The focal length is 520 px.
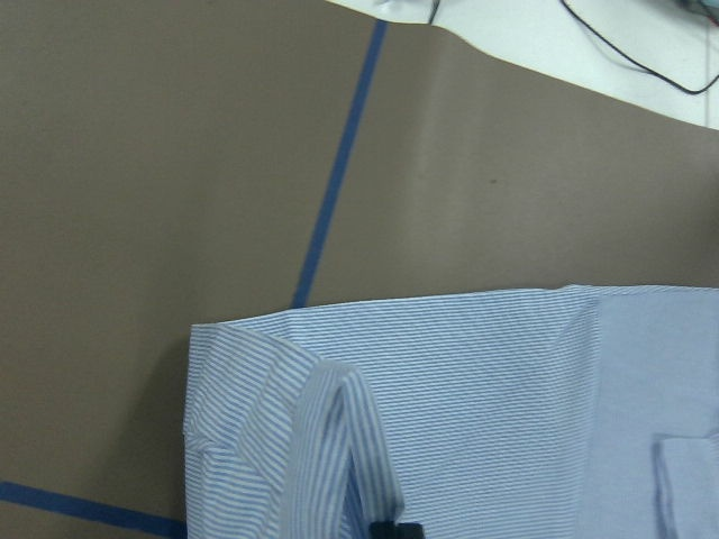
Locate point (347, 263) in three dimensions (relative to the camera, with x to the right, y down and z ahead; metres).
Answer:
(-0.009, -0.007, 0.369)

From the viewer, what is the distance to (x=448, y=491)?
33.7 cm

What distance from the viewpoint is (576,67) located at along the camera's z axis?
598 mm

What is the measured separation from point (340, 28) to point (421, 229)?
18.2 centimetres

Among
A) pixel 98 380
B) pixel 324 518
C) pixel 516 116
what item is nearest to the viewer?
pixel 324 518

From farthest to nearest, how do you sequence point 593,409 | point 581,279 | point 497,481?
point 581,279 → point 593,409 → point 497,481

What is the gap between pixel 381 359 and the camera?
0.35m

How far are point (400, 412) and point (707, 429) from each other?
0.23 meters

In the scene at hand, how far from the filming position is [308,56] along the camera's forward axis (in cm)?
41.1

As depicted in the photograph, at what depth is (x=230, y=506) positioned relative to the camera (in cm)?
23.8

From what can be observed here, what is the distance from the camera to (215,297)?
0.34 metres

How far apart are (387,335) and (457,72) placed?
9.15 inches

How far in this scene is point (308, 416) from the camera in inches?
7.15

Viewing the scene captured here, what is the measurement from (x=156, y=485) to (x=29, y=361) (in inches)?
4.17

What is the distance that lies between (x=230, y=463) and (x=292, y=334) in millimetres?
112

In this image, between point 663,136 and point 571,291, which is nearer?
point 571,291

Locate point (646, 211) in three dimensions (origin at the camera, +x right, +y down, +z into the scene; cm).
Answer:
(23.7, -5.1, 43.3)

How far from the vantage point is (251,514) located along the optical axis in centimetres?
23.3

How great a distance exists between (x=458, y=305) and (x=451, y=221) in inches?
2.58

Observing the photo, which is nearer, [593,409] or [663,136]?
[593,409]

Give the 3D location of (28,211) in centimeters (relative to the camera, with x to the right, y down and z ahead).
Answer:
(-21.3, -3.9, 33.5)

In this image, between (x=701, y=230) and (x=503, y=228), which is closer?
(x=503, y=228)

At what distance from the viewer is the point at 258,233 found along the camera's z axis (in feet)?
1.19
